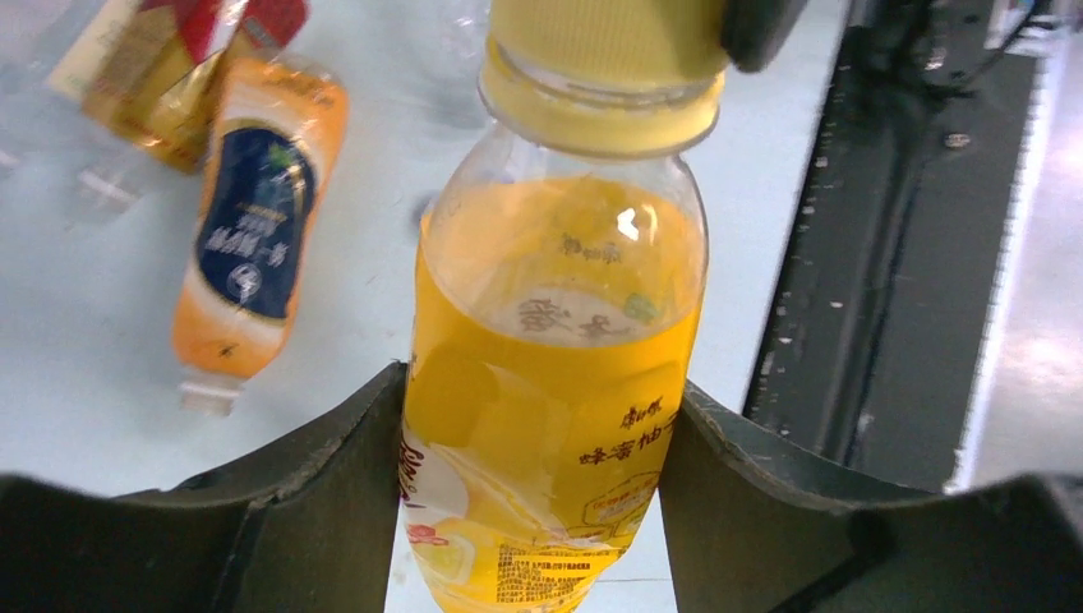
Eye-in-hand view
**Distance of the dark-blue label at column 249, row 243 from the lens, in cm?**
29.8 centimetres

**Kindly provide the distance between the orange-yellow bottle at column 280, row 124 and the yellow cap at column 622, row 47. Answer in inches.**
11.6 inches

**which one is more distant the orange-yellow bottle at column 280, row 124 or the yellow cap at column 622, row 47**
the orange-yellow bottle

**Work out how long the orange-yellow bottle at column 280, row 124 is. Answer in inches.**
8.2 inches

